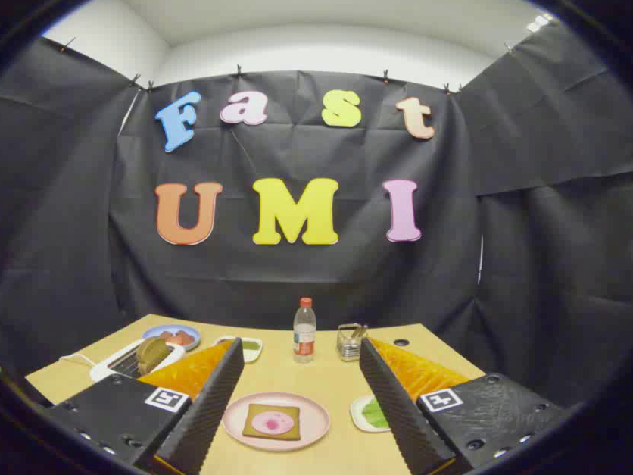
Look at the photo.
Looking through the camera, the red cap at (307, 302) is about 24.5 in away.
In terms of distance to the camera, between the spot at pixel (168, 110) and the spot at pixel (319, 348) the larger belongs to the spot at pixel (168, 110).
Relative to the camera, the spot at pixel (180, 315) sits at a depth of 36.1 in.
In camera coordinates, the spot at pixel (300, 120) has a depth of 39.5 in.
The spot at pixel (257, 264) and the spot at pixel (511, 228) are 43.2 in apart.
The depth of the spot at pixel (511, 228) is 30.7 in.
